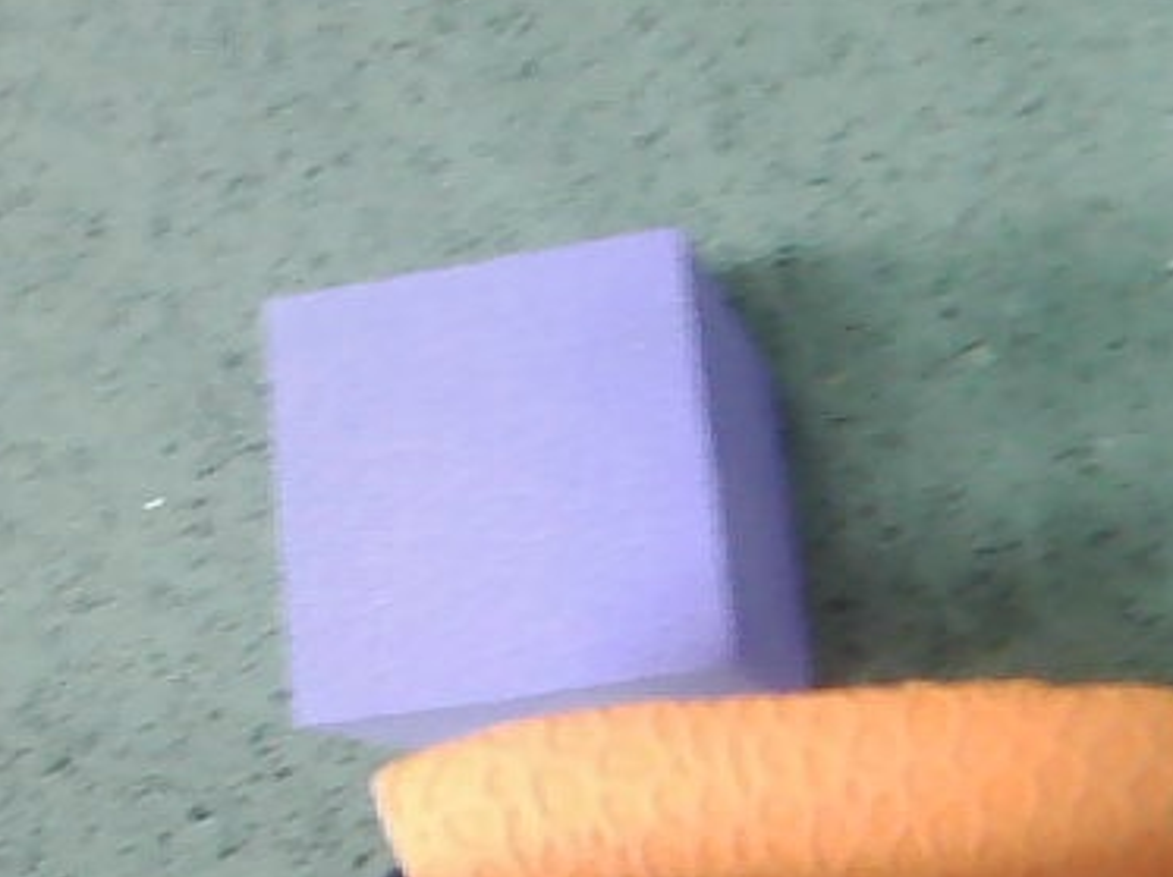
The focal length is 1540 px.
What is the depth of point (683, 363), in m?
0.201
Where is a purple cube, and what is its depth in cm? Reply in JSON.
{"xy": [533, 495], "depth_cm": 20.2}
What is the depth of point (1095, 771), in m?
0.106
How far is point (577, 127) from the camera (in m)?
0.277
